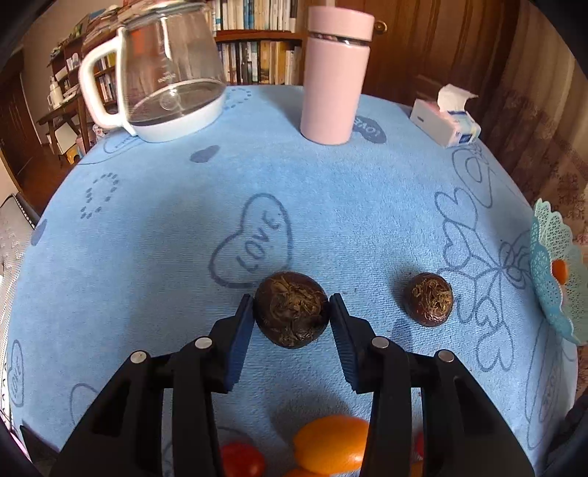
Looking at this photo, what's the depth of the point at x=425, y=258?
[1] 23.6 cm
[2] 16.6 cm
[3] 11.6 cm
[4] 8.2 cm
2

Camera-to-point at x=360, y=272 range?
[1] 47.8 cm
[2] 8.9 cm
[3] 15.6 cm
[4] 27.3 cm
3

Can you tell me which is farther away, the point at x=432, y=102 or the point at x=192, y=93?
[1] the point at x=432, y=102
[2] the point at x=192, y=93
1

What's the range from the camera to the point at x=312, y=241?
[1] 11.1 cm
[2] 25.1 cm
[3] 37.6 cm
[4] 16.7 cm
4

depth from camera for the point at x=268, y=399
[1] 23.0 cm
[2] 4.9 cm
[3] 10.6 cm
3

